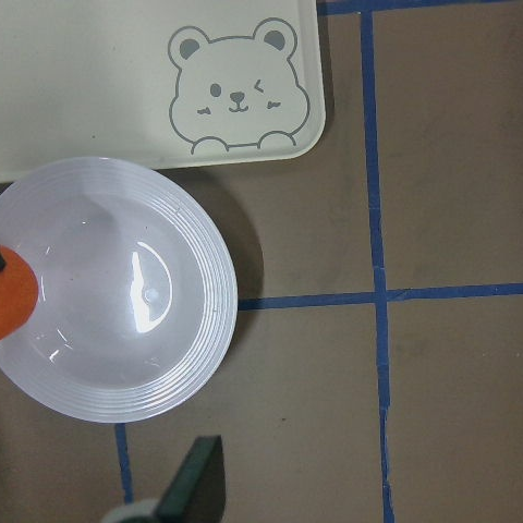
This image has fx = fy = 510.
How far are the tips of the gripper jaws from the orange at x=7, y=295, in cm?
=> 31.7 cm.
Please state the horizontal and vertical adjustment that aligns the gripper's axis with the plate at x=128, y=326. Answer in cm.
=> Left 19.7 cm; down 3.1 cm.
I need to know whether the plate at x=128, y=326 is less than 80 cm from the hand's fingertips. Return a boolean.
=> True
